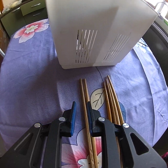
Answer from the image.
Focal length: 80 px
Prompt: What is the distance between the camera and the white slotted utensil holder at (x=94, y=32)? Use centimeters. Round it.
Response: 8 cm

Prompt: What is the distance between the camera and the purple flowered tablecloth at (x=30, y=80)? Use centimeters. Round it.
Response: 14 cm

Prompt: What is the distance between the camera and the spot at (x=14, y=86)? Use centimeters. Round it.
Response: 13 cm

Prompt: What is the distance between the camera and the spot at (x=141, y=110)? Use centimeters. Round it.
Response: 15 cm

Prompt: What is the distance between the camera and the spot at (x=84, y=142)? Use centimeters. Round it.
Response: 12 cm

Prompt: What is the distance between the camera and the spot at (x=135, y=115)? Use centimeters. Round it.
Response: 15 cm

